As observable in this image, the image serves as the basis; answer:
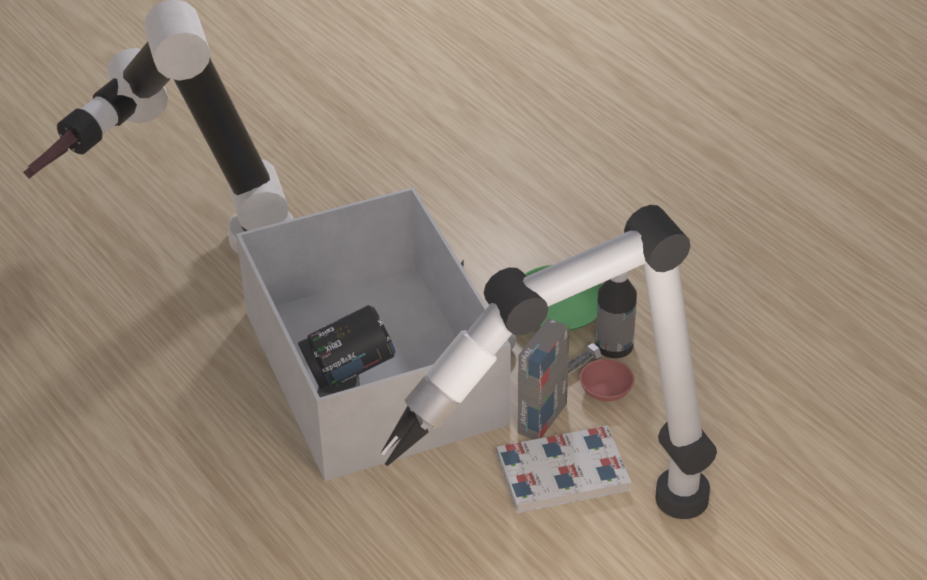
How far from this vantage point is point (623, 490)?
2.721 meters

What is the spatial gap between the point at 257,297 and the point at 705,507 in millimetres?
765

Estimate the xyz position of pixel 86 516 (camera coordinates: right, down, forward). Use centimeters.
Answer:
(-55.3, 33.2, 270.2)

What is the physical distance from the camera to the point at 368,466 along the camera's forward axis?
2762 mm

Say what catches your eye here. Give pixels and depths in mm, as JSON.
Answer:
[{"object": "book", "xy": [563, 469], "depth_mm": 2731}, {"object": "box", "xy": [542, 379], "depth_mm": 2720}]

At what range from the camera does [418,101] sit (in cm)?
344.6

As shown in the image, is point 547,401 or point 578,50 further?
point 578,50

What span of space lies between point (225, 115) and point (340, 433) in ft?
1.901

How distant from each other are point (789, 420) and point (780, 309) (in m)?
0.251

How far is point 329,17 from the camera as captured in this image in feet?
12.000

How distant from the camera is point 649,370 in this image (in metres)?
2.909

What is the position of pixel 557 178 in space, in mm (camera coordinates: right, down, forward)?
(166, -197, 3270)

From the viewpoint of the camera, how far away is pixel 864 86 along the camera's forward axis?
3.461m

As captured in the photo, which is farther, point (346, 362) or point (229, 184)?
point (229, 184)

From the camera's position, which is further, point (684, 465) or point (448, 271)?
point (448, 271)

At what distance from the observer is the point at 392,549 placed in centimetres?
264.7

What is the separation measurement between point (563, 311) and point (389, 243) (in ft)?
1.010

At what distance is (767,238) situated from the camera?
3.141 m
